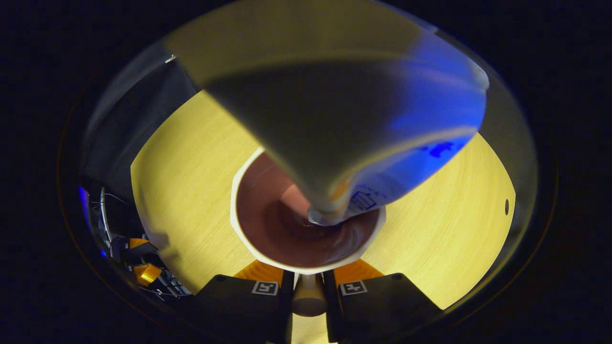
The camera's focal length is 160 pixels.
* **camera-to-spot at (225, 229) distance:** 0.181 meters
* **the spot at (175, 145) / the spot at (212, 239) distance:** 0.266 meters
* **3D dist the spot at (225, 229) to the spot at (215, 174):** 0.098 meters
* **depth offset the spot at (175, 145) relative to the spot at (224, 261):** 0.096 meters
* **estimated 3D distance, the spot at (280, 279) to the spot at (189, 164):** 0.275 meters
